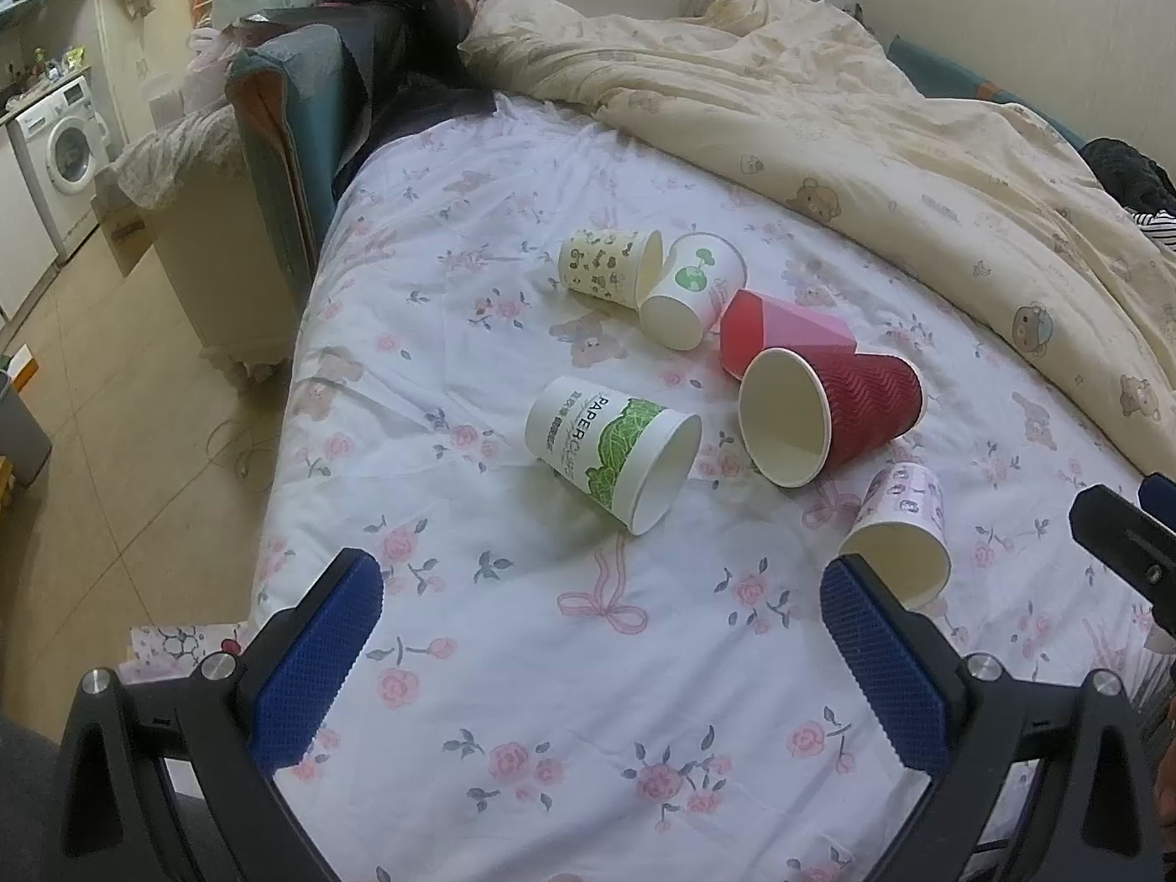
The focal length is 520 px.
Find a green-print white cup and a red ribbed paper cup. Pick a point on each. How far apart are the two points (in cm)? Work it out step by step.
Green-print white cup: at (627, 450), depth ≈ 25.4 cm
Red ribbed paper cup: at (808, 416), depth ≈ 29.0 cm
Difference across the image ≈ 11.1 cm
Depth difference = 29.0 - 25.4 = 3.6 cm
Distance = √(difference across the image² + depth difference²) = √(11.1² + 3.6²) = 11.7 cm
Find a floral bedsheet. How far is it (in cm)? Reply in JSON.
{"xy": [576, 715], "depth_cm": 21.3}
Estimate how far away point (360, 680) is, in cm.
20.2
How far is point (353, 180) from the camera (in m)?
0.503
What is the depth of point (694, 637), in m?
0.250
